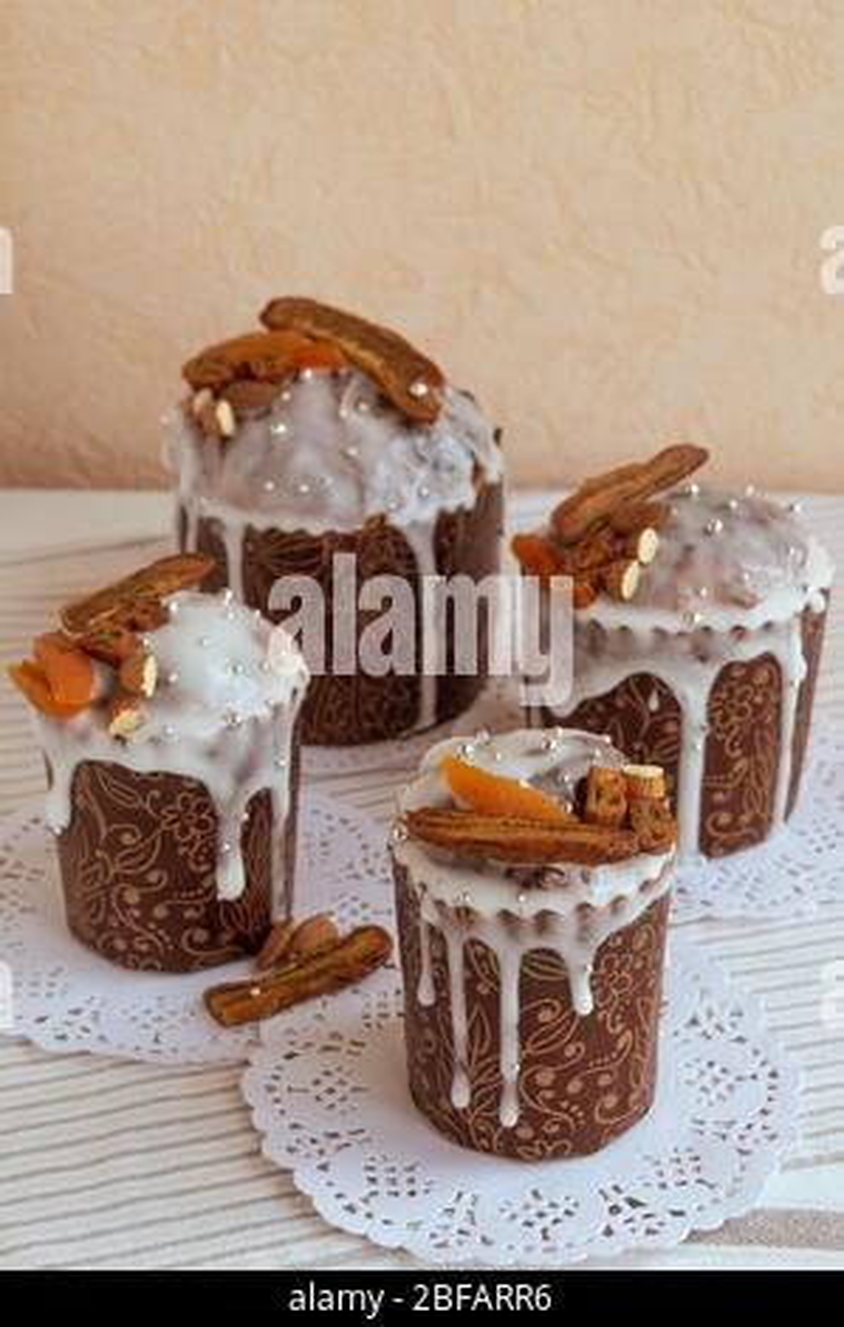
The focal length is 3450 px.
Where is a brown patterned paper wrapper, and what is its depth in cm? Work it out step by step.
Location: (374, 557)
Endpoints: (182, 529), (486, 645)
Apparent size = √((486 − 182)² + (645 − 529)²) = 325 px
Physical size ≈ 11.6 cm
Depth = focal length × physical size / apparent size = 3450 × 11.6 / 325 = 123.1 cm
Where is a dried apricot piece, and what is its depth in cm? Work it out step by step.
Location: (501, 794)
Endpoints: (441, 769), (574, 820)
Apparent size = √((574 − 441)² + (820 − 769)²) = 142 px
Physical size ≈ 4.1 cm
Depth = focal length × physical size / apparent size = 3450 × 4.1 / 142 = 99.6 cm
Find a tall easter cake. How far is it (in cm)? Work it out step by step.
Location: (342, 487)
Endpoints: (269, 306), (427, 724)
Apparent size = √((427 − 269)² + (724 − 306)²) = 447 px
Physical size ≈ 15.7 cm
Depth = focal length × physical size / apparent size = 3450 × 15.7 / 447 = 121.2 cm
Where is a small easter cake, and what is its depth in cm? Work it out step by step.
Location: (534, 938)
Endpoints: (534, 729), (534, 1159)
Apparent size = 1159 − 729 = 430 px
Physical size ≈ 12.4 cm
Depth = focal length × physical size / apparent size = 3450 × 12.4 / 430 = 99.5 cm
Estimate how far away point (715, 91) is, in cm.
136.3
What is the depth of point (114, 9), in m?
1.346
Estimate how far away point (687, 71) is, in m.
1.358
